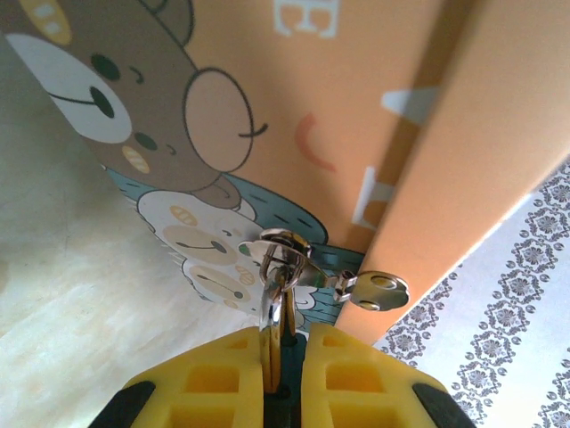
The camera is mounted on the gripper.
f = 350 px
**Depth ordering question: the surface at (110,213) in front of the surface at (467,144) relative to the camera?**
no

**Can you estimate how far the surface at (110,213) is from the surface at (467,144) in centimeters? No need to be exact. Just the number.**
11

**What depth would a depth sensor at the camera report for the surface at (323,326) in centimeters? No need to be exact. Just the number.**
9

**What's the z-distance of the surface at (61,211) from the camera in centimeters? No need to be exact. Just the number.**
10

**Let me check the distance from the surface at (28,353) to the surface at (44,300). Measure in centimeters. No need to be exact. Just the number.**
2

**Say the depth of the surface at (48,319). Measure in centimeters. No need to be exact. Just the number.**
11

